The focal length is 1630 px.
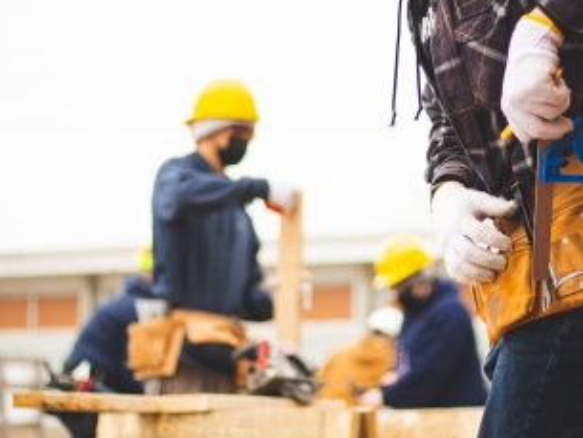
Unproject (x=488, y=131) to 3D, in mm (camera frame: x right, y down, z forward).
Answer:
(414, -185, 3420)

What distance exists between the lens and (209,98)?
29.4ft

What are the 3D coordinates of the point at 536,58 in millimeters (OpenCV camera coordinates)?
(452, -297, 3002)

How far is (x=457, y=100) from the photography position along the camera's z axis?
11.3ft

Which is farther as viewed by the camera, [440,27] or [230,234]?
[230,234]

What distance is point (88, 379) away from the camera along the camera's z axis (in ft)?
29.7

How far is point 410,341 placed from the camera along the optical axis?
36.9 feet

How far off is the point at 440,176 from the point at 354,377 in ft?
32.4

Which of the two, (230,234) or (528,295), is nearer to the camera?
(528,295)

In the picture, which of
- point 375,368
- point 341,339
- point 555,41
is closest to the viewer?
point 555,41

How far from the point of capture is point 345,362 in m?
13.5

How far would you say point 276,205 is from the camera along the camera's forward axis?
872 centimetres

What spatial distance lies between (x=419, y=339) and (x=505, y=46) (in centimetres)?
801

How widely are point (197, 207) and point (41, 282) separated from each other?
2676 cm

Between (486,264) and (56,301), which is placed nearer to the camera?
(486,264)

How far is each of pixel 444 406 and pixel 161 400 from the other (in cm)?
508

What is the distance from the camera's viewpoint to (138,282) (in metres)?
10.6

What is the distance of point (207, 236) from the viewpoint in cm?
858

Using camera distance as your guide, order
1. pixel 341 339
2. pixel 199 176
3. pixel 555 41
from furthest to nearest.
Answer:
pixel 341 339 → pixel 199 176 → pixel 555 41

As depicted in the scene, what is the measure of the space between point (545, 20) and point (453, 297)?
8673mm

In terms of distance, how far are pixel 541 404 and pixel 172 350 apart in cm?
534

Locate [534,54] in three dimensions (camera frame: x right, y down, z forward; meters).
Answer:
(0.45, -0.30, 3.01)

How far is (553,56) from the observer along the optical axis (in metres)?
3.02
